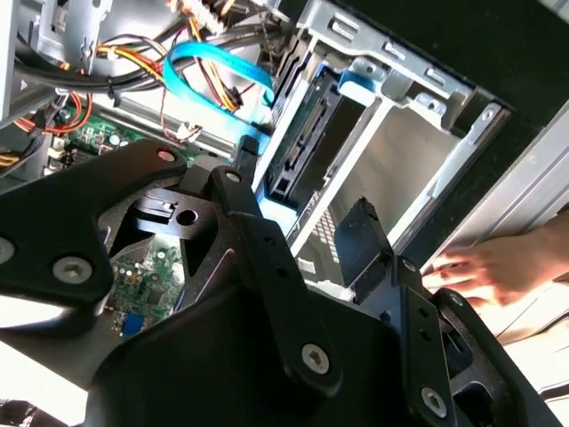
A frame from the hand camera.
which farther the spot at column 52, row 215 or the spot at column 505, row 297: The spot at column 505, row 297.
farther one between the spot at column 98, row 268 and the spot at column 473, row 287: The spot at column 473, row 287.
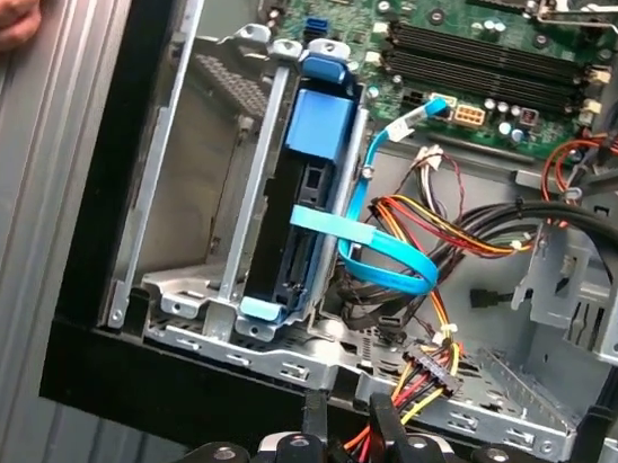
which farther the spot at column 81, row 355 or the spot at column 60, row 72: The spot at column 60, row 72.
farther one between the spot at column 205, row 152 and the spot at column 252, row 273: The spot at column 205, row 152.
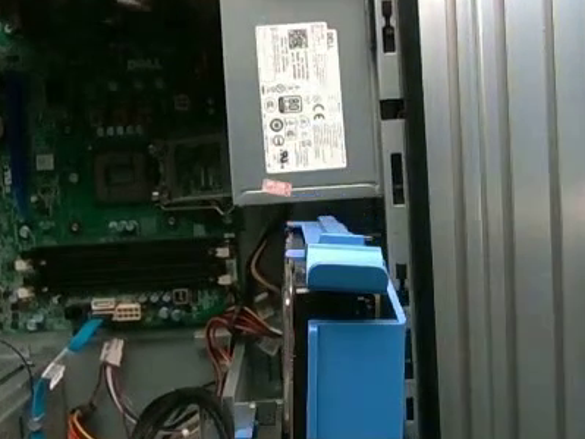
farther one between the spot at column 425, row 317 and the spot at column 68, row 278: The spot at column 68, row 278.
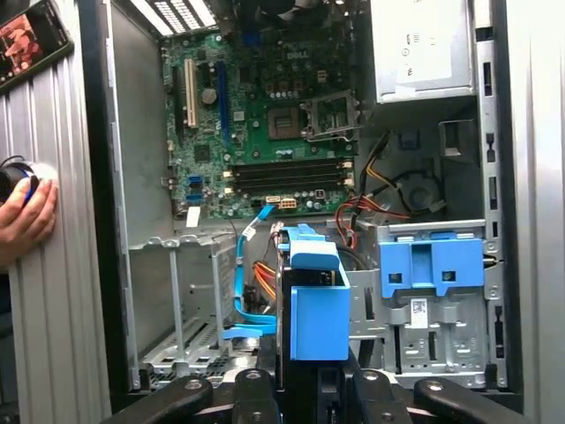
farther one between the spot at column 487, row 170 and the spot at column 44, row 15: The spot at column 44, row 15.
